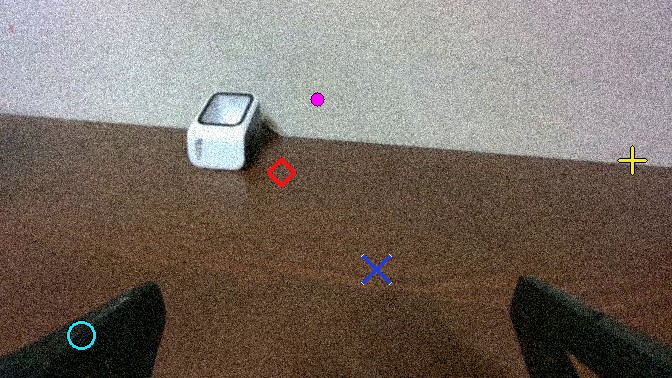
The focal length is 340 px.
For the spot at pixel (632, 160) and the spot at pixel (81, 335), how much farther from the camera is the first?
~47.2 centimeters
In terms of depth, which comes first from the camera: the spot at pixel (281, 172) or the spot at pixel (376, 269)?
the spot at pixel (376, 269)
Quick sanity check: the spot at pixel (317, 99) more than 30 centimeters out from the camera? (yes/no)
yes
